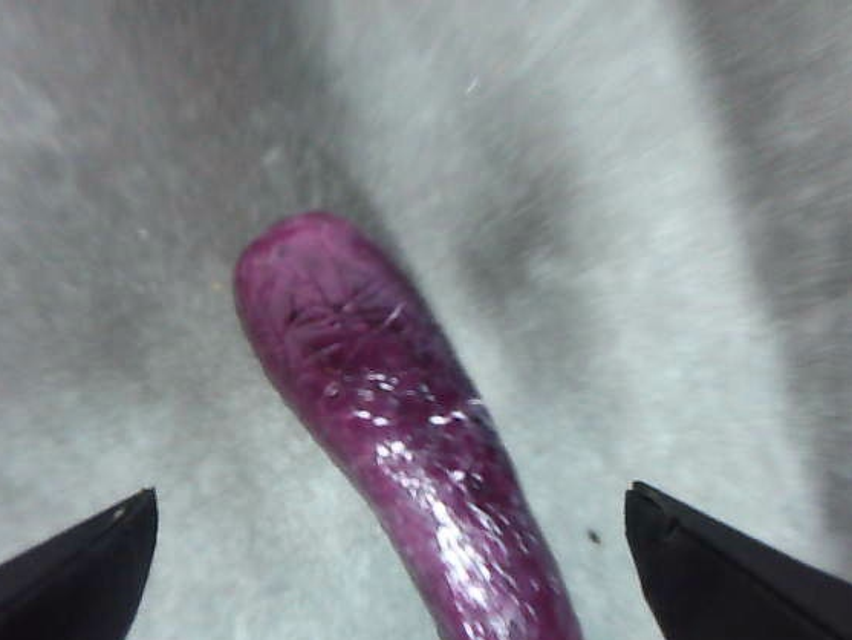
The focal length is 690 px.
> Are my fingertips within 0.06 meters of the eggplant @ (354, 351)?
yes
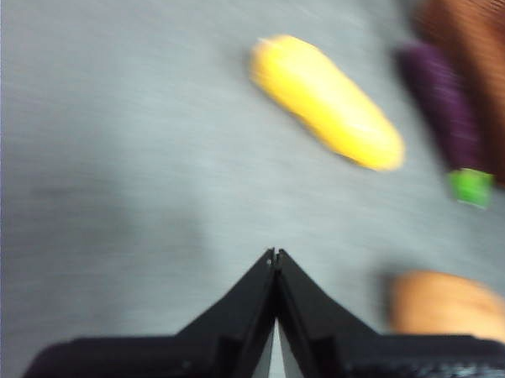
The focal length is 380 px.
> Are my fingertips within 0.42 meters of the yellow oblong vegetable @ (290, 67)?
yes
